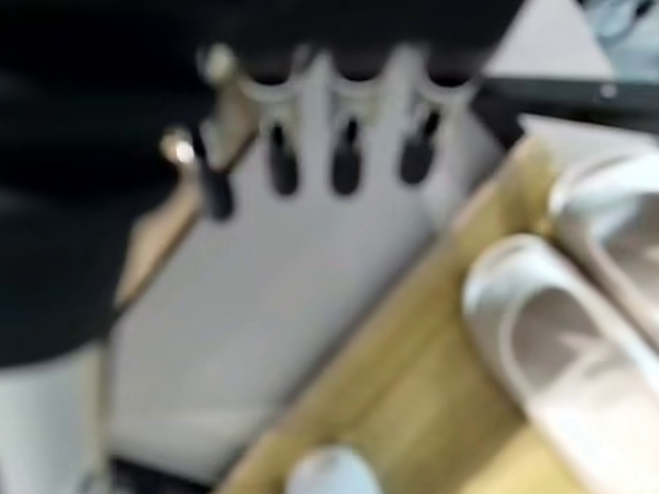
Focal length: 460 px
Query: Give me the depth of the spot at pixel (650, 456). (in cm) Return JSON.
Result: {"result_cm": 27.0}
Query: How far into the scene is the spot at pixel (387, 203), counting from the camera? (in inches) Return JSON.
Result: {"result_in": 18.4}
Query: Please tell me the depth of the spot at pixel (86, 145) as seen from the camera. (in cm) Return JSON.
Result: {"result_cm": 6.4}
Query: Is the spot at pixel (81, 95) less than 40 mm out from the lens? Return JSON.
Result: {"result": false}
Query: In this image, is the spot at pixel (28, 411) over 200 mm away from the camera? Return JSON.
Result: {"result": false}
